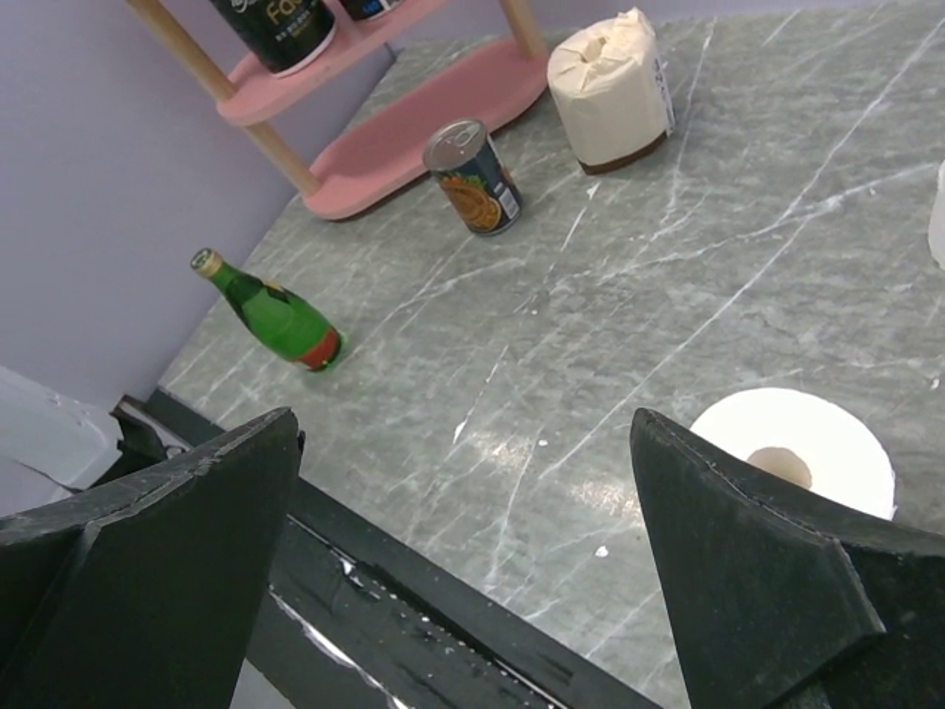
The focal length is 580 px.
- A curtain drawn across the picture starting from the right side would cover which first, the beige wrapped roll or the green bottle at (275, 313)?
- The beige wrapped roll
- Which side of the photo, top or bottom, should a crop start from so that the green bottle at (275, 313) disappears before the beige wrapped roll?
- Bottom
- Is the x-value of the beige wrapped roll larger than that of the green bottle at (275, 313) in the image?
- Yes
